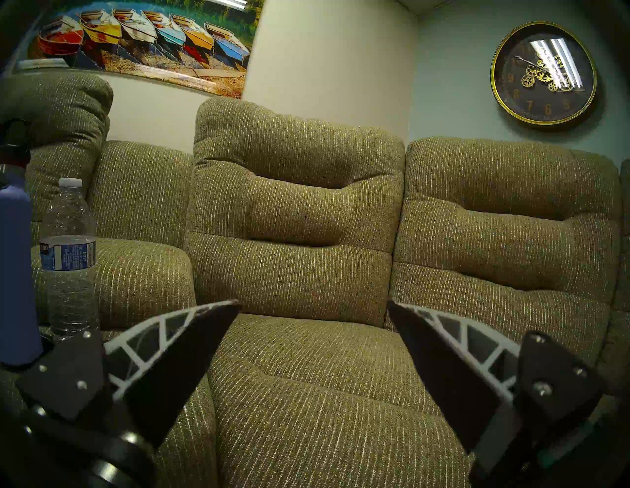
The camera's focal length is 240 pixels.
[request] Find the distance between the surface at x=151, y=278 and the surface at x=403, y=446.
a) 712 mm
b) 230 mm
c) 404 mm
d) 130 mm
[reply] c)
[request] What's the camera's distance to the surface at x=458, y=405?
a) 66 mm
b) 21 mm
c) 37 mm
d) 12 mm
[reply] a)
[request] Distance of the surface at x=514, y=148 relative to the surface at x=379, y=405?
a) 800 mm
b) 3565 mm
c) 2166 mm
d) 1316 mm
[reply] a)
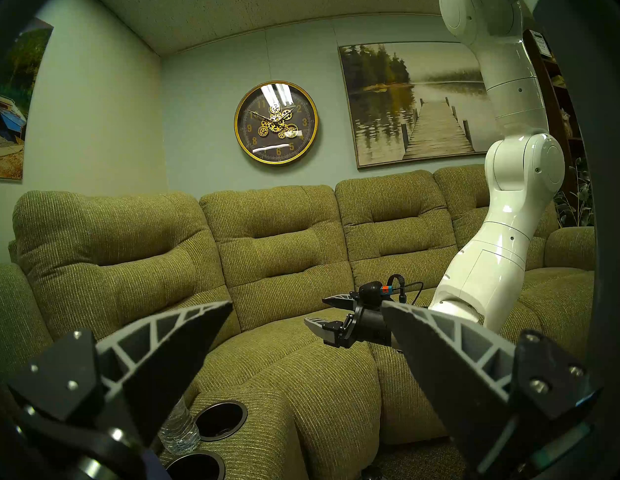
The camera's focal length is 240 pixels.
[request] Find the distance between the surface at x=475, y=159 and the surface at x=411, y=420.
a) 784 mm
b) 1690 mm
c) 3639 mm
[reply] b)
[request] What's the camera's distance to the surface at x=349, y=193?
a) 616 mm
b) 1332 mm
[reply] b)
[request] Distance of the surface at x=295, y=413 relative to the surface at x=246, y=88?
a) 8630 mm
b) 4104 mm
c) 1952 mm
[reply] c)
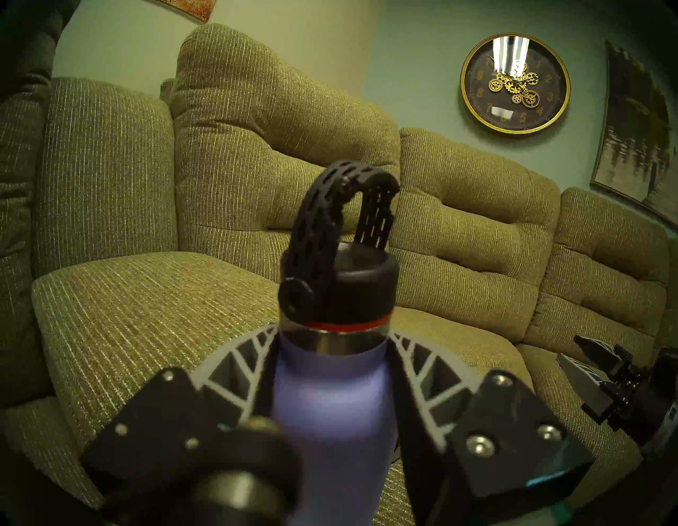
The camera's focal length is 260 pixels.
[request] Find the distance between the surface at x=561, y=86 and the surface at x=212, y=389.
a) 1055 mm
b) 1799 mm
[reply] b)
[request] What's the camera's distance to the surface at x=212, y=389?
a) 73 mm
b) 116 mm
[reply] a)
[request] Distance of the surface at x=464, y=213 relative to the surface at x=492, y=87?
a) 895 mm
b) 1430 mm
[reply] a)
